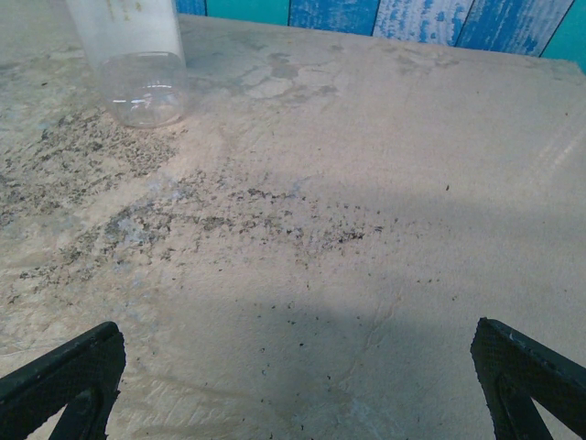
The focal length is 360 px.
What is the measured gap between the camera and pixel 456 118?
0.992 feet

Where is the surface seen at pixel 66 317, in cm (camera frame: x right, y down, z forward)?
(-11.0, 4.8, 17.2)

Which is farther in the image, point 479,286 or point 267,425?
point 479,286

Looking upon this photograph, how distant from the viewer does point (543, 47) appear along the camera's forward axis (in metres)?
0.39

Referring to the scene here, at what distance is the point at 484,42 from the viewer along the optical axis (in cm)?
39.7

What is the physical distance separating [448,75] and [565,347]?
0.27m

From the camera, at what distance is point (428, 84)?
0.33 m

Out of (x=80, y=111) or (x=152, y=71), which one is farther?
(x=80, y=111)

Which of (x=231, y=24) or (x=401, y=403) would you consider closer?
(x=401, y=403)

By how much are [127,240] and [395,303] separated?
15.1 cm

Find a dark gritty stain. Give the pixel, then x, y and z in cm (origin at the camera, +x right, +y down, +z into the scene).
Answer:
(229, 211), at (-3.9, -0.4, 22.1)

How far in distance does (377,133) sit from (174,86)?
0.16 metres

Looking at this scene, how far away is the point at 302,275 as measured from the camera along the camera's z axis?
196 mm

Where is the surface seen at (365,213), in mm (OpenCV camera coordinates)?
(46, -3, 228)

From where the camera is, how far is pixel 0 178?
0.22m

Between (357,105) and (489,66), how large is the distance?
0.565 ft

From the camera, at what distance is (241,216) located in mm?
219

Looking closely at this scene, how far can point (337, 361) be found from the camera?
0.551ft
